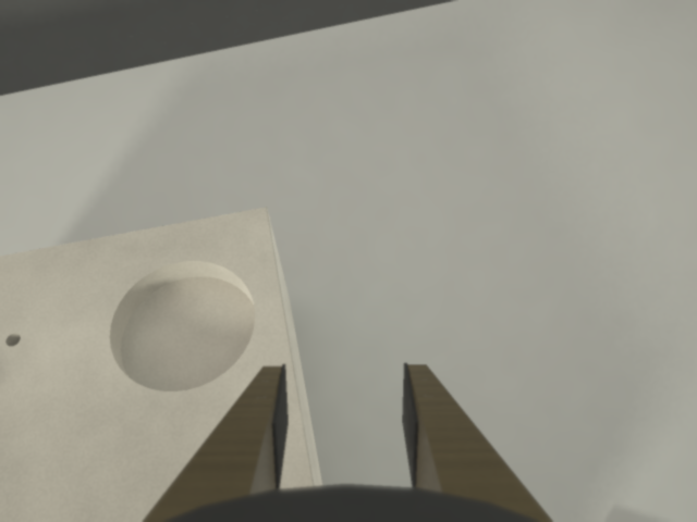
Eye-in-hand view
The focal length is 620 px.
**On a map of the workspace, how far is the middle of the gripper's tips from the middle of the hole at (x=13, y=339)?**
~116 mm.

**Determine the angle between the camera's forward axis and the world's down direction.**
~32°.

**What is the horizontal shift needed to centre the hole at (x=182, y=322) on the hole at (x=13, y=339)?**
~56 mm.

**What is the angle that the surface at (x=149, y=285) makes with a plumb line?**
~0°.

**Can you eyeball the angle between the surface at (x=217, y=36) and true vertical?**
~0°.

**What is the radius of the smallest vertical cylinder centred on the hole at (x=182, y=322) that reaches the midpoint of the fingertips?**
~68 mm.

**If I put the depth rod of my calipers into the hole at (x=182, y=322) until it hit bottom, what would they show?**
~11 mm.

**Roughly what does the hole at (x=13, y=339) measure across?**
~5 mm.

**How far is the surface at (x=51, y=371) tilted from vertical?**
~90°.

